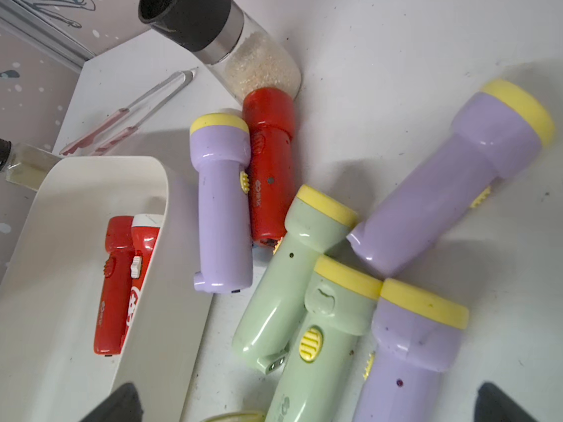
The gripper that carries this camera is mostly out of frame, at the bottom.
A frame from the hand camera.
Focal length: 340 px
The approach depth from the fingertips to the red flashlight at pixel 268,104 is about 223 mm.
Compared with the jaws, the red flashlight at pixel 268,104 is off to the left.
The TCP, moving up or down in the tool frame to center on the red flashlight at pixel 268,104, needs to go 36 mm up.
